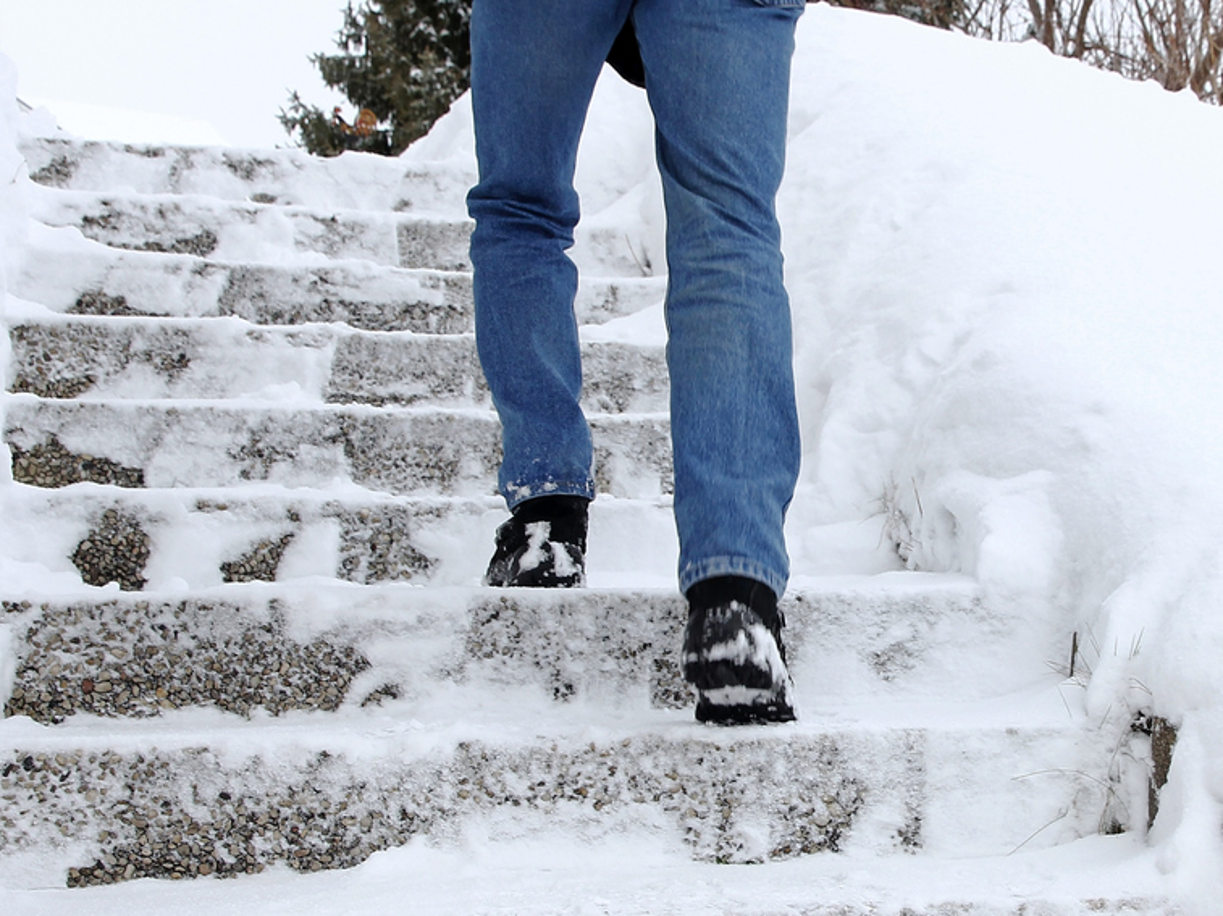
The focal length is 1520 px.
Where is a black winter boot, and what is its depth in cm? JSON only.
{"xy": [737, 653], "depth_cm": 177.3}
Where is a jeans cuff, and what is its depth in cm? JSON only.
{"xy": [734, 572], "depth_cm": 176.5}
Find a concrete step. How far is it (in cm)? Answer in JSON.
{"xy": [479, 645], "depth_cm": 202.5}
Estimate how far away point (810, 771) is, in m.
1.863
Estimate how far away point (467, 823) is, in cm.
183.0
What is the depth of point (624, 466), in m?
2.763
